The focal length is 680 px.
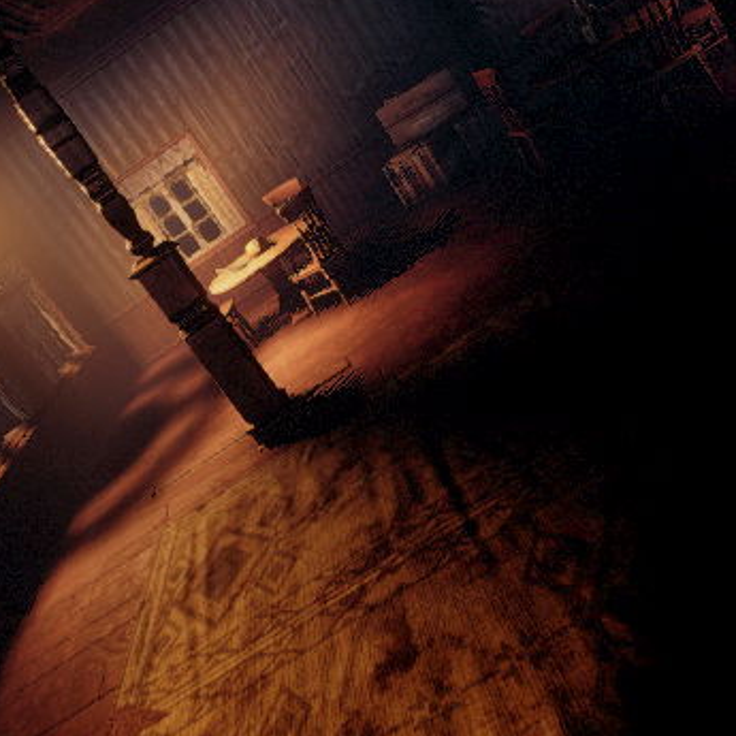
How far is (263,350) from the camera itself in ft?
23.9

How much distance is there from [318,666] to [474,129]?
6.93m

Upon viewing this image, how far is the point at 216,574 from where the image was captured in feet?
13.5

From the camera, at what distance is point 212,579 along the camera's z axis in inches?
162

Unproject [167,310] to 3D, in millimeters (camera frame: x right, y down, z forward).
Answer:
(-1452, -424, 4777)

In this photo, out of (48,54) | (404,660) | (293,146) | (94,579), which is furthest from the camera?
(293,146)

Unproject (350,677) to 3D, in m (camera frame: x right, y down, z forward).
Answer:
(-0.09, 1.22, 2.94)

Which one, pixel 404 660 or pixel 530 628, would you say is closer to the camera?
pixel 530 628

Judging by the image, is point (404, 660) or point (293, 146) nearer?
point (404, 660)

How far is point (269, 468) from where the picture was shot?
4.86 meters

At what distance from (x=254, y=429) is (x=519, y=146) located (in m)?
3.96

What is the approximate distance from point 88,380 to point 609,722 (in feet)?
24.2

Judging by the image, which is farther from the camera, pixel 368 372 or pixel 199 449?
pixel 199 449

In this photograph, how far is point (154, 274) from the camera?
4.67 m

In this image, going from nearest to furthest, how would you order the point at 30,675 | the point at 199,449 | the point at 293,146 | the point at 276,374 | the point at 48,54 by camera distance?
the point at 30,675 < the point at 199,449 < the point at 276,374 < the point at 48,54 < the point at 293,146

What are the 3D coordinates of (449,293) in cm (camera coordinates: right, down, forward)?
(65, -64, 569)

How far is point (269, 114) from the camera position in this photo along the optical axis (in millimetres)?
9069

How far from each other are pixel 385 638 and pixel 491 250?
375cm

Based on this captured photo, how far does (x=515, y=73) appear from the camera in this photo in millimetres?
8128

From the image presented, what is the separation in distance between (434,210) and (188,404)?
3594 mm

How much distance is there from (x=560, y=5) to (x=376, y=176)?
3329 millimetres

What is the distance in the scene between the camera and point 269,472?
15.7 ft

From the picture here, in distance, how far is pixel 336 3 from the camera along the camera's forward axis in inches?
342
